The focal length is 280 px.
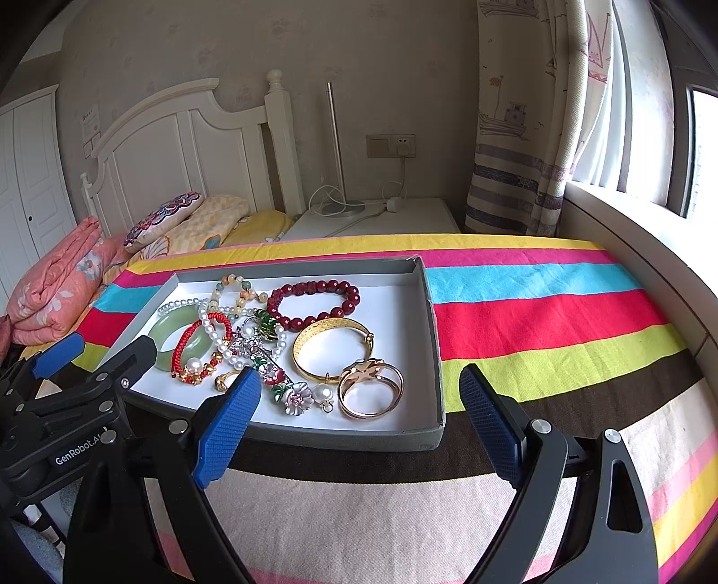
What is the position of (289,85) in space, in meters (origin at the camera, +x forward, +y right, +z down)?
(0.765, -0.260, -0.768)

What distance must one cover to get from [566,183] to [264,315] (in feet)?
1.901

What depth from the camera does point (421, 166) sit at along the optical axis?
91.0cm

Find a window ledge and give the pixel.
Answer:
(630, 239)

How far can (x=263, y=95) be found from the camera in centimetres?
79.0

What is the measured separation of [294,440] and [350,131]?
3.241 ft

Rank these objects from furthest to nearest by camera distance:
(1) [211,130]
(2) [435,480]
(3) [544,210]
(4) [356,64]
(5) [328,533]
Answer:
(1) [211,130] > (4) [356,64] > (3) [544,210] > (2) [435,480] > (5) [328,533]

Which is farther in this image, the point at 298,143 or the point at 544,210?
the point at 298,143

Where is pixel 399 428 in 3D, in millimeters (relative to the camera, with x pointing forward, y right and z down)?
(151, 23, 78)

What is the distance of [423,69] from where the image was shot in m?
0.692

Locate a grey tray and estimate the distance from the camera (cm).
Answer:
(431, 315), 18.9 cm

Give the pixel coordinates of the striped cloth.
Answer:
(561, 315)

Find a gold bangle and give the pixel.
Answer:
(332, 351)

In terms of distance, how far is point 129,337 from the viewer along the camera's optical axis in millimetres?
209

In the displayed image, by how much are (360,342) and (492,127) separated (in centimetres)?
66.2

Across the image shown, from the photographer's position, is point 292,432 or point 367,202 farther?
point 367,202

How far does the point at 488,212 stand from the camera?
64.7 centimetres

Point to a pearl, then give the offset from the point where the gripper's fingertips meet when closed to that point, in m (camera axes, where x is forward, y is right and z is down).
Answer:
(194, 366), offset (0.067, -0.140, 0.021)

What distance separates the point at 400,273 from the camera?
0.861ft

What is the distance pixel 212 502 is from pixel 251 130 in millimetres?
1094

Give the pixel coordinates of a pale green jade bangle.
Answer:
(168,330)

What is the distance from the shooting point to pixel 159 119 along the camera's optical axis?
0.788 metres

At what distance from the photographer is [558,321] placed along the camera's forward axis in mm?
207
